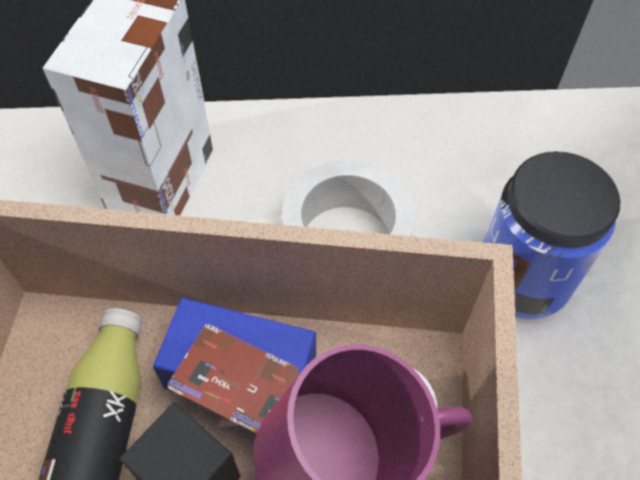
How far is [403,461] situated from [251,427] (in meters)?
0.115

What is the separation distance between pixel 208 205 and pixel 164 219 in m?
0.152

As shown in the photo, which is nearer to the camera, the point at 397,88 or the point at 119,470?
the point at 119,470

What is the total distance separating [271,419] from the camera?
0.404 metres

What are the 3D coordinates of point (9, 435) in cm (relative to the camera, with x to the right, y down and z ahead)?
(-22.7, 14.3, 52.7)

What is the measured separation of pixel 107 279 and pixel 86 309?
0.146ft

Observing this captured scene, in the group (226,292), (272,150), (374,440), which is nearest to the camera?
(374,440)

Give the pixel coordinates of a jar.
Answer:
(553,227)

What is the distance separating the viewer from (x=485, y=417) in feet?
1.484

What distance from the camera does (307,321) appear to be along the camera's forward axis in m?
0.576

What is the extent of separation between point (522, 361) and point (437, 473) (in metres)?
0.114

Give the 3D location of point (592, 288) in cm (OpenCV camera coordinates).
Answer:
(22.5, 4.0, 59.7)

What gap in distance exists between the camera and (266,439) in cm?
40.6

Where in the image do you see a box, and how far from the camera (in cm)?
(134, 102), 48.8 cm

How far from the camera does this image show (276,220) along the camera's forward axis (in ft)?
2.066

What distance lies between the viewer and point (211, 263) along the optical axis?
1.690 ft

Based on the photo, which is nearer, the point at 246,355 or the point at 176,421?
the point at 176,421

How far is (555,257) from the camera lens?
1.622 feet

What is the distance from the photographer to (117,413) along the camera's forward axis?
1.618 feet
